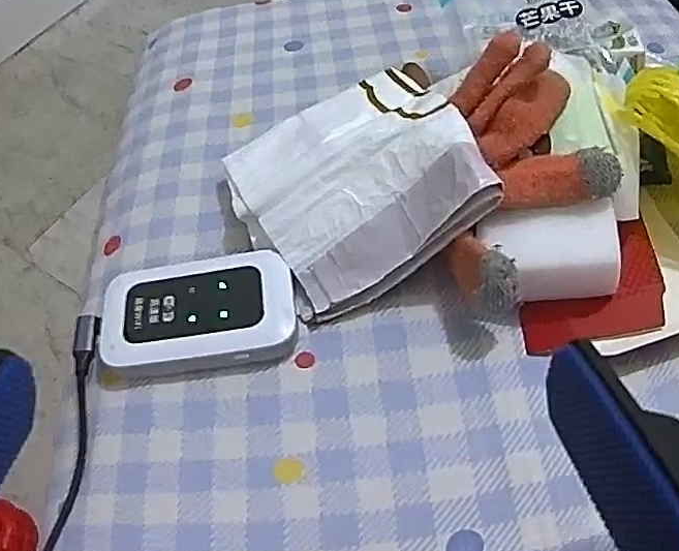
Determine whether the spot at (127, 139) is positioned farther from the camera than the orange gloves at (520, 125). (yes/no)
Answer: Yes
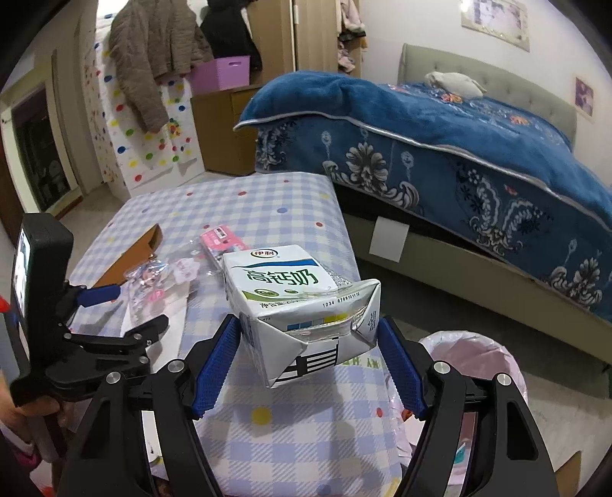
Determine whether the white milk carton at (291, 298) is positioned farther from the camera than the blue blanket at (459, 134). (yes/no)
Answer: No
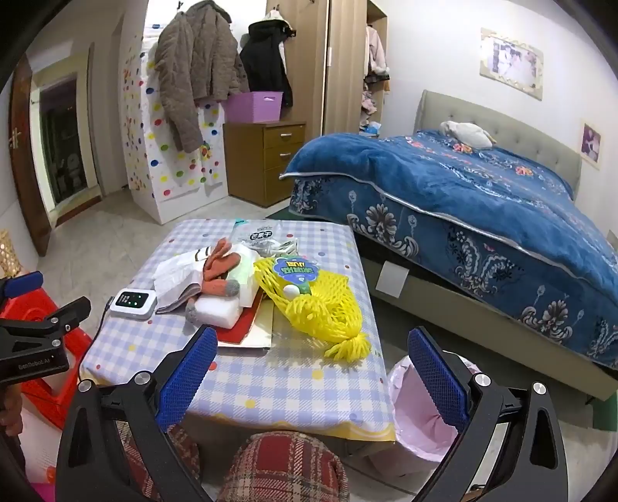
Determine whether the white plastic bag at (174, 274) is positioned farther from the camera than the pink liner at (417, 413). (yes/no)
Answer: No
